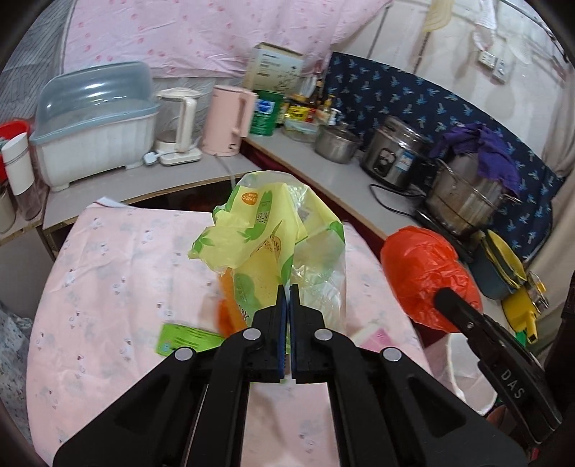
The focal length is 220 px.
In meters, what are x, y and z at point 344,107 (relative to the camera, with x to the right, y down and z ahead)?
(0.322, -0.714, 1.084)

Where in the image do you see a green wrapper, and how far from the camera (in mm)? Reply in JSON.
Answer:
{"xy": [187, 340], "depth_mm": 232}

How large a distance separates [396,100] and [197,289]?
3.702 ft

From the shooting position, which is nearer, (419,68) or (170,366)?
(170,366)

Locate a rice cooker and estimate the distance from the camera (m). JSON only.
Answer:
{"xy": [392, 151], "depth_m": 0.726}

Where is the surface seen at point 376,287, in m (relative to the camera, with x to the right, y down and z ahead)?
(0.180, 0.113, 0.419)

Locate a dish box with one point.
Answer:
(97, 126)

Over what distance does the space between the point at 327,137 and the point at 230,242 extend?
748 millimetres

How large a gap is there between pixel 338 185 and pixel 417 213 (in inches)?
11.20

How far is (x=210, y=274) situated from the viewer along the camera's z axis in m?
0.342

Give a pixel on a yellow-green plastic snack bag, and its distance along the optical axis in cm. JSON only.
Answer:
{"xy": [266, 234], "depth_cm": 14.6}

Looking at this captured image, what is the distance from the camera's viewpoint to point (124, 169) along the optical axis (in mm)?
508

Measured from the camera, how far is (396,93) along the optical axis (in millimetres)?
826

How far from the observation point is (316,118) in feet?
3.299

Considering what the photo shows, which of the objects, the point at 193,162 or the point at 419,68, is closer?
the point at 193,162

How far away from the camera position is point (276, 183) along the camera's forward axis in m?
0.156

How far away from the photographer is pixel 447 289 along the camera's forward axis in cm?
12.6

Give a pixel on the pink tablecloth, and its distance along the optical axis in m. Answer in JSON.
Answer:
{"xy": [108, 273], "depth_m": 0.270}

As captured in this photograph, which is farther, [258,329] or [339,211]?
[339,211]

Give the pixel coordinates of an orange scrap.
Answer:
(228,316)

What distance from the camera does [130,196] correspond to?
44.4cm

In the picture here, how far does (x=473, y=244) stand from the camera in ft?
1.942

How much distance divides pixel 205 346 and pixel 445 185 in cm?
75.1
